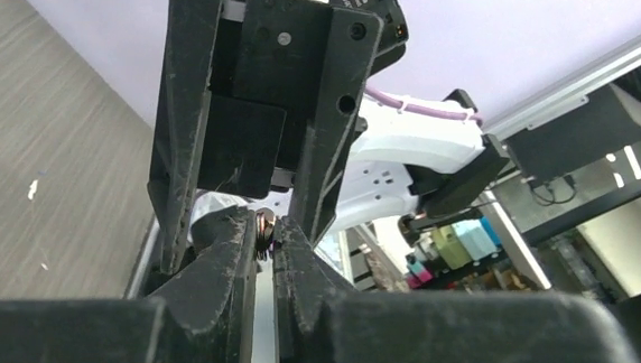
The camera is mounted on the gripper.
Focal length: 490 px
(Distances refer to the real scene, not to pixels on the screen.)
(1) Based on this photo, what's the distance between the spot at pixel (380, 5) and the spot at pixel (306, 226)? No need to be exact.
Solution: Approximately 167 millimetres.
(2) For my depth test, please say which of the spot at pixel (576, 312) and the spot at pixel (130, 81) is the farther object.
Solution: The spot at pixel (130, 81).
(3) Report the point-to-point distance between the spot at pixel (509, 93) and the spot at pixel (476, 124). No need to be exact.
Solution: Approximately 357 millimetres.
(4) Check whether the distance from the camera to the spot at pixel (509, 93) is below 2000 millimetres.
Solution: Yes.
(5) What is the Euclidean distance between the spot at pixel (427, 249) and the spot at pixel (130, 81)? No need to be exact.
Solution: Approximately 4100 millimetres.
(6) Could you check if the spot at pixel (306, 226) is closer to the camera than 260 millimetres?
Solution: Yes.
